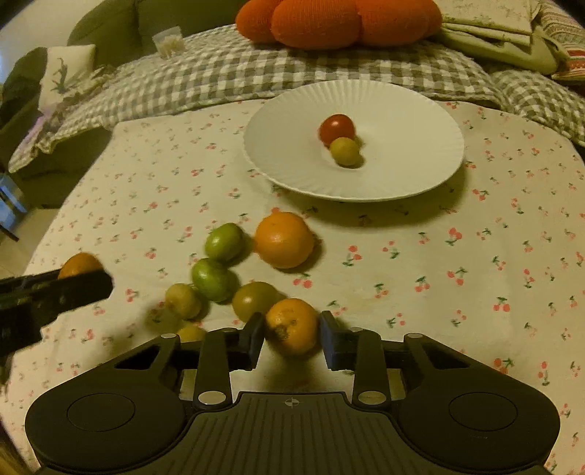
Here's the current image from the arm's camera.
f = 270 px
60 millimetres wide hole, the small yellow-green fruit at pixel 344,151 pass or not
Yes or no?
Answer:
yes
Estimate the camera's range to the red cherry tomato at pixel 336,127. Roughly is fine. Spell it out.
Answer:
two hundred forty millimetres
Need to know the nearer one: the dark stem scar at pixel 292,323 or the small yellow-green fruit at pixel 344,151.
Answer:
the dark stem scar
